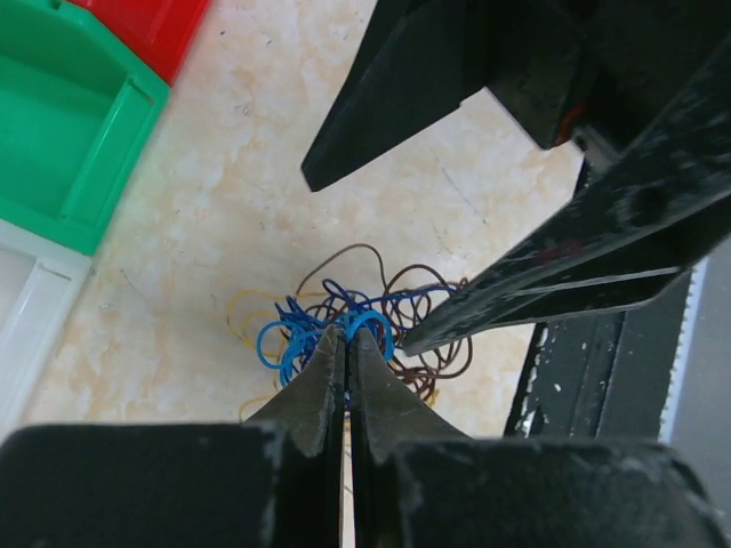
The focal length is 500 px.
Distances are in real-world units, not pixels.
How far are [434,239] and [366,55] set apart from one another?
0.759 feet

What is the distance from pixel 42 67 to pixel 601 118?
13.30 inches

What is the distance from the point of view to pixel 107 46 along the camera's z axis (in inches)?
10.74

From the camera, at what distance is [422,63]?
16.2 centimetres

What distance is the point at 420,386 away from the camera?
355 mm

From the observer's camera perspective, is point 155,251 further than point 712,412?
No

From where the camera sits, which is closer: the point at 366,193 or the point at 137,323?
the point at 137,323

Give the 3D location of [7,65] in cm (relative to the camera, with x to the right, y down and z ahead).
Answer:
(-23.7, -13.8, 31.5)

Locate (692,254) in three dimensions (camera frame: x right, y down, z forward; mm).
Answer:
(84, -5, 128)

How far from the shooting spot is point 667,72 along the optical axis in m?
0.115

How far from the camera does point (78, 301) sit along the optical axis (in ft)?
1.011

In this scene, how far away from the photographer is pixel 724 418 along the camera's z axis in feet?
1.345

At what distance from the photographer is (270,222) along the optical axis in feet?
1.141

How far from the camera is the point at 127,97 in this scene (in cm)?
29.1

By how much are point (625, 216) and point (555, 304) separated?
0.053 m

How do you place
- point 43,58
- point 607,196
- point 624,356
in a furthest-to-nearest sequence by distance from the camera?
point 624,356
point 43,58
point 607,196

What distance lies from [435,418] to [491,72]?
0.475 ft
